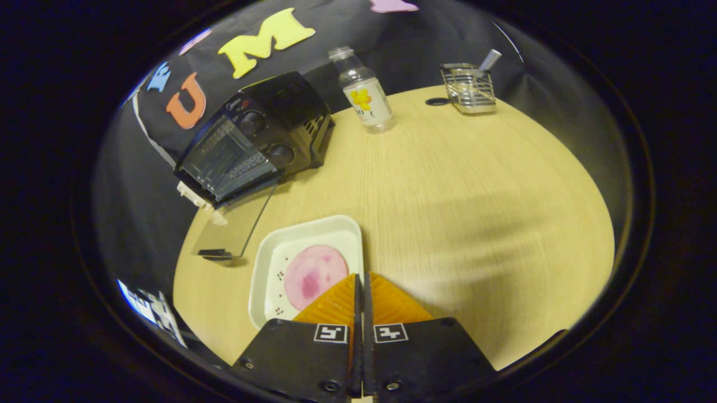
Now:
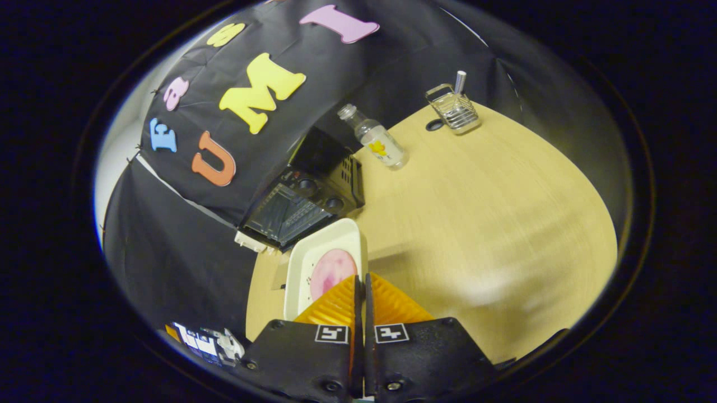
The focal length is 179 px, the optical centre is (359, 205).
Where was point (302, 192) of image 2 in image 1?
[244, 126]
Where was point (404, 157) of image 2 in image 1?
[391, 120]
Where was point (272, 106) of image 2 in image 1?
[266, 54]
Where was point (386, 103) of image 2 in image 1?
[386, 77]
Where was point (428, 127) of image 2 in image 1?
[429, 102]
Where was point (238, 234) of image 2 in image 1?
[183, 183]
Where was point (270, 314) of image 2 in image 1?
[192, 282]
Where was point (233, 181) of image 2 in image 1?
[197, 124]
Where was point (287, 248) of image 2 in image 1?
[221, 204]
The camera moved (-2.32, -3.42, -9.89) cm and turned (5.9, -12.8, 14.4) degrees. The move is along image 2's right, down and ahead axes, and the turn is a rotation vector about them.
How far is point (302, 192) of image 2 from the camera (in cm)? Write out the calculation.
In image 1: (244, 126)
Lens distortion: too large to triangulate
Estimated depth ≈ 33.8 cm
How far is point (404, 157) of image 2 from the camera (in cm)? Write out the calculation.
In image 1: (391, 120)
Lens distortion: too large to triangulate
Estimated depth ≈ 39.4 cm
